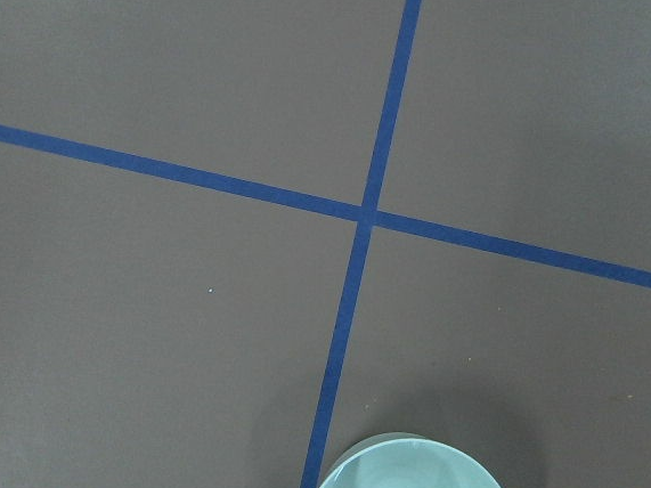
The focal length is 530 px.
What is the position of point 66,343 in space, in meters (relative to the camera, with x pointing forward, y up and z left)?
(0.309, -0.058, 0.151)

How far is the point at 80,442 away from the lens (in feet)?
1.009

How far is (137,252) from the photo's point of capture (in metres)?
0.313

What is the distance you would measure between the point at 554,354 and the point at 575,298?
3.7 cm

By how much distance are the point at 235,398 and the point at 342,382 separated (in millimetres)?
65

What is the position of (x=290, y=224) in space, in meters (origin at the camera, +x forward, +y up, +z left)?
(0.319, 0.012, 0.021)

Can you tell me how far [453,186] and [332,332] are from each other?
0.381 feet

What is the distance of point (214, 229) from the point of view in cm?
31.6

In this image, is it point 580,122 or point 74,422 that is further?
point 580,122

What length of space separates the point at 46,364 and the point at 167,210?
0.114 metres

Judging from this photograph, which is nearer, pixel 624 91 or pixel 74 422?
pixel 74 422

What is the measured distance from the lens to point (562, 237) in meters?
0.330

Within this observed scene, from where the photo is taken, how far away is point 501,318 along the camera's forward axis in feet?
1.070

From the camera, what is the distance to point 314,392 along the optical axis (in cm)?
31.7

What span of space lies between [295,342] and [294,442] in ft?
0.197

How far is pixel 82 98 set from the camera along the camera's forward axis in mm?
313

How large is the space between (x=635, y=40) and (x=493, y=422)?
257mm

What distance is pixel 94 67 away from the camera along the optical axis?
1.030 ft

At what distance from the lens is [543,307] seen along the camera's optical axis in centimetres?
32.8

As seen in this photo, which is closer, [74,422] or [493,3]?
[74,422]

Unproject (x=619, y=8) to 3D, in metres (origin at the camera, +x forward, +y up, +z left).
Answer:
(0.336, 0.150, -0.187)
